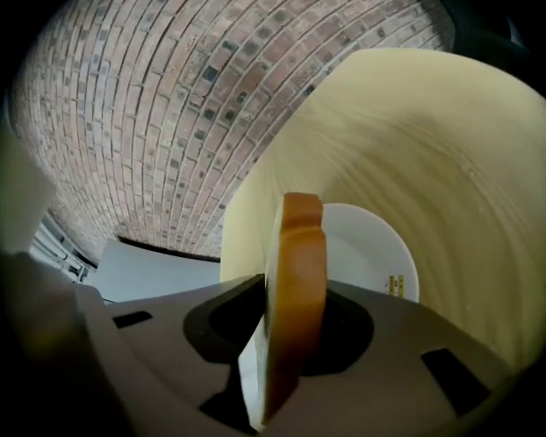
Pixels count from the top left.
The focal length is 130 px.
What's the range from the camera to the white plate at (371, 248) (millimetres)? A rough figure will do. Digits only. 84
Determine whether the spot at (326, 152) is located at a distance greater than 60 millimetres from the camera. Yes.
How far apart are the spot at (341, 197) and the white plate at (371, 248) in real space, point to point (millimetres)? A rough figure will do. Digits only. 59
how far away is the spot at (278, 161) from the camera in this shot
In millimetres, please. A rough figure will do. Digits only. 253
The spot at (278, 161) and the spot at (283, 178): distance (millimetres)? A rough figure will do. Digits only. 53
